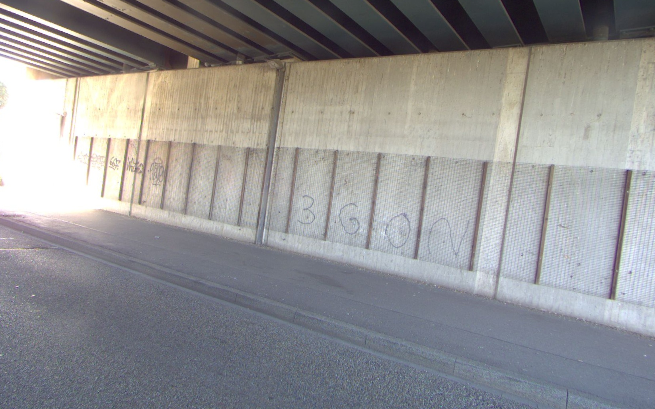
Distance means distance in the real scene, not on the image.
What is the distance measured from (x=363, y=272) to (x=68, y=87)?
549 inches

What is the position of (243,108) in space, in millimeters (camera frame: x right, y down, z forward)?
(-2259, -2471, 10409)

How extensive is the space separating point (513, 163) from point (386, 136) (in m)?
2.51

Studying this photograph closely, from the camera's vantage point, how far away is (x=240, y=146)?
10.4 m

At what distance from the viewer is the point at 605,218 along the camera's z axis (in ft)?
21.5

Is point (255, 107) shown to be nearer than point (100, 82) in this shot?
Yes

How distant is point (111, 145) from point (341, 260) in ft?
31.2

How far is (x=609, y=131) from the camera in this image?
21.7 feet

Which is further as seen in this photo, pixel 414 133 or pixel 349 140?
pixel 349 140

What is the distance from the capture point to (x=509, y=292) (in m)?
7.14

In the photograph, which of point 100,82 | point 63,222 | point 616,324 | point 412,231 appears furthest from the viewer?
point 100,82

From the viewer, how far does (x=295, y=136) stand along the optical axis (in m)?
9.55

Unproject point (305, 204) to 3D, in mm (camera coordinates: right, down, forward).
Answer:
(-535, -5, 9315)

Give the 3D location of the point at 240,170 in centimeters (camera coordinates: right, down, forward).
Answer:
(-231, -87, 1032)

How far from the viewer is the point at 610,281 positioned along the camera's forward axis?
648 centimetres

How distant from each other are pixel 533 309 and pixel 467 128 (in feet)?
10.9

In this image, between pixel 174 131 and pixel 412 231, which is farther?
pixel 174 131

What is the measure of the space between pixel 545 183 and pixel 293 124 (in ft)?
18.1

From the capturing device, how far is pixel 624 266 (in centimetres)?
643

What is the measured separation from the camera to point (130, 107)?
506 inches

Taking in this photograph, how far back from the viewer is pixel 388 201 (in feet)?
27.3

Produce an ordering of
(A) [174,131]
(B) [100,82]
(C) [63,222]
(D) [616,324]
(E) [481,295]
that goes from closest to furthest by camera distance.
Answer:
(D) [616,324] < (E) [481,295] < (C) [63,222] < (A) [174,131] < (B) [100,82]

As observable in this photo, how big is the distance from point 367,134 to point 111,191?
9.37 m
